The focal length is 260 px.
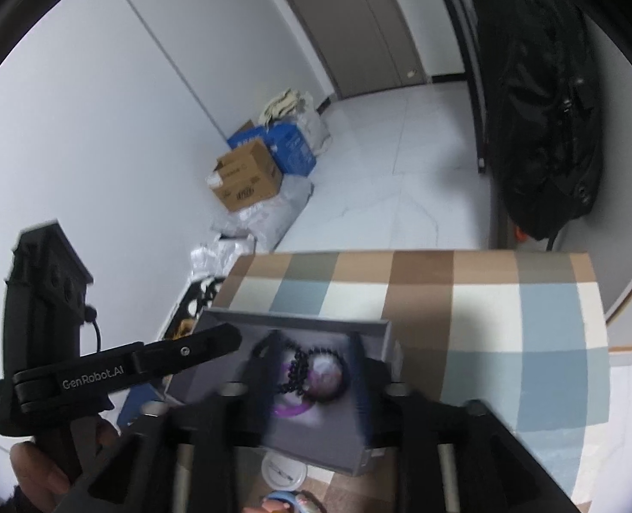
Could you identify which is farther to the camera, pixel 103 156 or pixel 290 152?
pixel 290 152

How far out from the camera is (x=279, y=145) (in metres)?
1.152

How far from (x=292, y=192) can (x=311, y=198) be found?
114 mm

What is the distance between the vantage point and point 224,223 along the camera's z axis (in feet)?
3.713

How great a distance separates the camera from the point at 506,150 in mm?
290

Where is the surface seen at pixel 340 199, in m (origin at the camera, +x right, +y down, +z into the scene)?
(0.103, -0.239, 1.100)

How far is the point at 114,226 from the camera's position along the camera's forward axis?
0.759 m

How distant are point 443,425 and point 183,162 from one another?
122.0cm

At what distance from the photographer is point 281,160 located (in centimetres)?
117.7

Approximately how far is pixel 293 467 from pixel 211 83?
1.504 m

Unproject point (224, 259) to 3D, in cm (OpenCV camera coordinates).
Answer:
(-37.2, 1.2, 103.2)

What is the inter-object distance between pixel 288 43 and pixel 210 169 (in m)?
1.440

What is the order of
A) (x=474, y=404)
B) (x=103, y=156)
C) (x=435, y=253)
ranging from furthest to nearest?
(x=103, y=156) → (x=435, y=253) → (x=474, y=404)

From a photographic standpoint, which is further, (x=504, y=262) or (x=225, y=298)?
(x=225, y=298)

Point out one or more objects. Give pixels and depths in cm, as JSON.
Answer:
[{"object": "small round white tin", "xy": [284, 472], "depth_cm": 15.9}]

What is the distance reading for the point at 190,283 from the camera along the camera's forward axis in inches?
41.21

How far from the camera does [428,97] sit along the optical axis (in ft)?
4.988

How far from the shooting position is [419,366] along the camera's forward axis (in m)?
0.182
